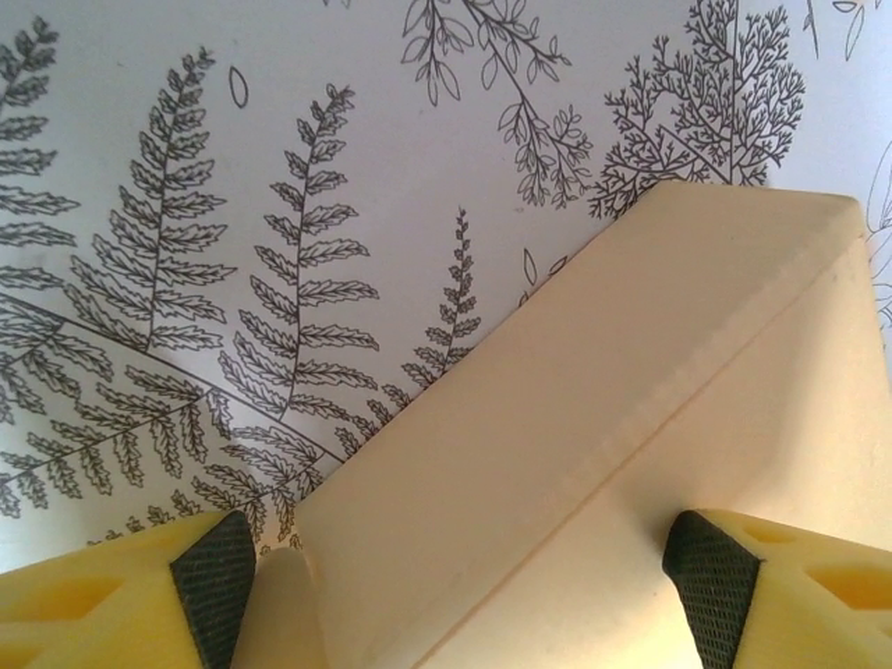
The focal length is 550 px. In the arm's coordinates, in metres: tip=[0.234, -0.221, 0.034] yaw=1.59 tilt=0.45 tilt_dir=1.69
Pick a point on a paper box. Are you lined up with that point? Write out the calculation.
Paper box: at (698, 365)
Going straight down, the gripper lands at: (461, 534)
Error right in the image ≈ 0.031 m
Error up in the image ≈ 0.032 m
Image right, in the arm's axes = (cos(yaw), sin(yaw)) = (cos(1.59), sin(1.59)) = (-0.019, 1.000)
Image up, in the arm's axes = (-sin(yaw), cos(yaw)) = (-1.000, -0.019)
Move = error right × image right + error up × image up = 0.031 × (-0.019, 1.000) + 0.032 × (-1.000, -0.019) = (-0.033, 0.030) m
Goal = tip + move = (0.234, -0.221) + (-0.033, 0.030) = (0.201, -0.191) m
Length of the move = √((-0.033)² + 0.030²) = 0.045 m
Lined up (within 0.02 m)? 0.045 ≥ 0.02, so no
